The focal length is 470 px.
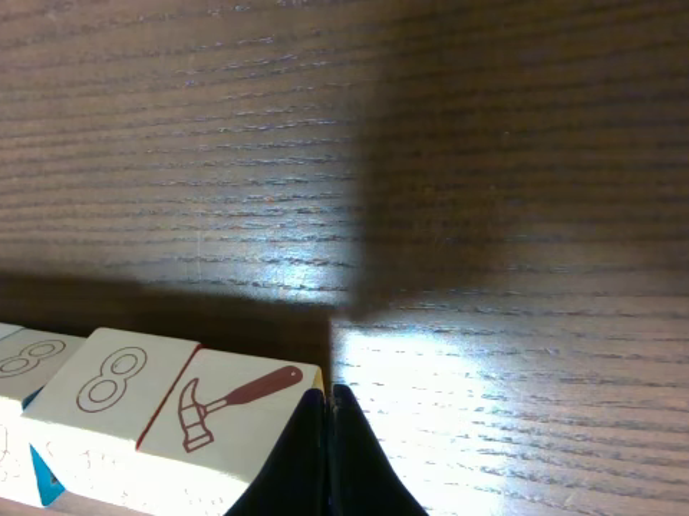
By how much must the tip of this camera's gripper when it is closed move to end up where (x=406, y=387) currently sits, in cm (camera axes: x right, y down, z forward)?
(2.1, -0.3, 2.0)

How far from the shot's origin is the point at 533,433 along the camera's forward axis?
4.40 inches

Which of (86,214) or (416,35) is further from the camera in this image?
(86,214)

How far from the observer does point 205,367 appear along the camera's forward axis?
0.352ft

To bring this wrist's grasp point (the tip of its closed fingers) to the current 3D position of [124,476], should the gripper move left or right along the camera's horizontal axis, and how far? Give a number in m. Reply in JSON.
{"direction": "left", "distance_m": 0.041}

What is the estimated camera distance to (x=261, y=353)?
12.0 centimetres

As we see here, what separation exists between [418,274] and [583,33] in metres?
0.056

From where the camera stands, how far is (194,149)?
0.350ft

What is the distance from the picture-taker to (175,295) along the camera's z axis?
11.9cm

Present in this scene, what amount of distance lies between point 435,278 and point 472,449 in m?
0.045

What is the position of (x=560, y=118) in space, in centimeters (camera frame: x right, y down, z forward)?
(4.1, -2.7, 9.2)

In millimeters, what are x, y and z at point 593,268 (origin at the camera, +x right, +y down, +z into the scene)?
(51, 2, 98)

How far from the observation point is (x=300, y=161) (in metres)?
0.103

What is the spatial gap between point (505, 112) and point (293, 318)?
2.59 inches

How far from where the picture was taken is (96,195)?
0.115m

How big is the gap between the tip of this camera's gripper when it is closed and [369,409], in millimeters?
27

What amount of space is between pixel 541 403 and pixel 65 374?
0.111 m

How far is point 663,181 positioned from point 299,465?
0.276 feet

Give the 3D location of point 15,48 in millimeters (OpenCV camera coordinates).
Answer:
(-80, -51, 108)

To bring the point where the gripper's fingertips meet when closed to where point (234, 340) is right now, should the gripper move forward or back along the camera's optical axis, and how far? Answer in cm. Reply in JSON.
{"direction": "forward", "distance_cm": 2.5}

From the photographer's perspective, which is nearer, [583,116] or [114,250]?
[583,116]

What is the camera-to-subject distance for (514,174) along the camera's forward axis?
0.315ft

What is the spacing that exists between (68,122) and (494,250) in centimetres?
10.6

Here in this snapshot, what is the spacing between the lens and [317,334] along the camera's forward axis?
0.115 metres
